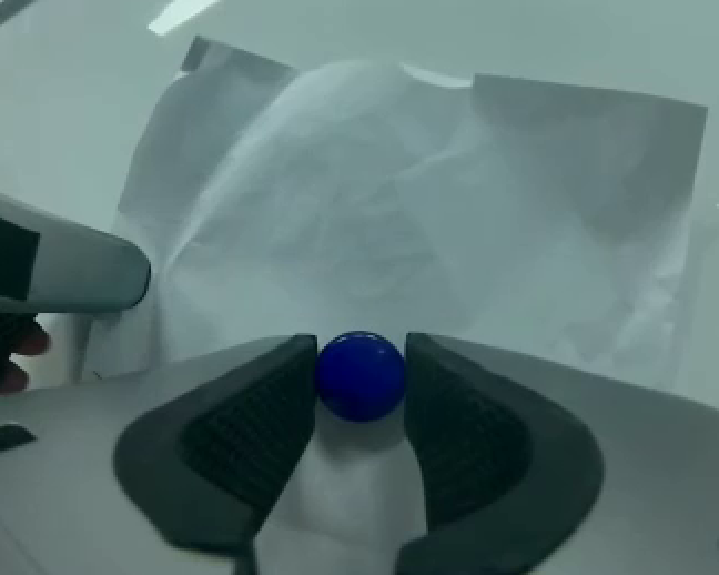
- the blue ball magnet at x=360, y=371 camera depth: 126 mm
- point x=291, y=278 camera distance: 117 mm
- distance camera to point x=677, y=203: 98 mm
- point x=460, y=140 z distance from camera: 105 mm
- point x=542, y=345 distance from lens: 108 mm
- point x=677, y=203 / the blue ball magnet at x=360, y=371 distance: 136 mm
- distance from camera to point x=389, y=249: 112 mm
- point x=318, y=54 depth estimate: 113 mm
